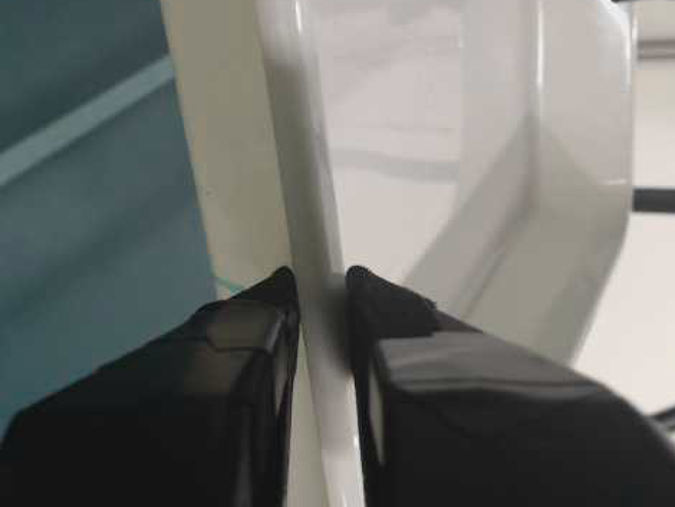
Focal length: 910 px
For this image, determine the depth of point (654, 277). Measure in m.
1.406 metres.
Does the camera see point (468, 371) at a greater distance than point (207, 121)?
No.
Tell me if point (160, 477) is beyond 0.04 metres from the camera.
Yes.
